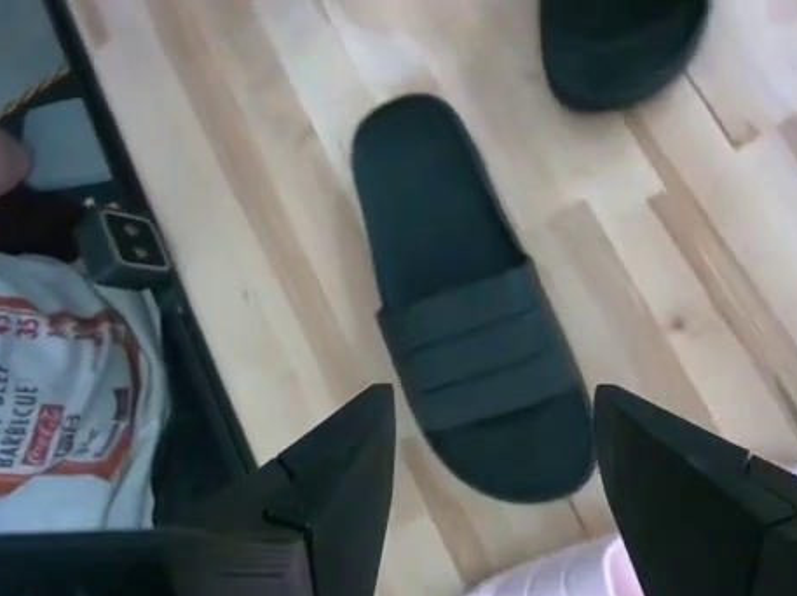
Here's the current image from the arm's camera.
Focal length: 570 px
### With a reach of 10 cm from the fingertips, would the gripper be able to touch the pink slide at (574, 589) without moving the arm? Answer yes or no.
No.

### Measured from the camera's view, what's the offset of the mid-table black slide at (494, 386) from the pink slide at (574, 589) in left/right, up/down and forward/back? Use cm. Count right and up and forward as positive.
[-3.8, 9.8, 2.1]

### How must the pink slide at (574, 589) translate in the camera frame (left/right, up/down, forward/back) to arrive where the wide strap at (478, 349) is? Use cm. Use signs: + is right and up and forward.
[-4.7, 11.8, 1.9]

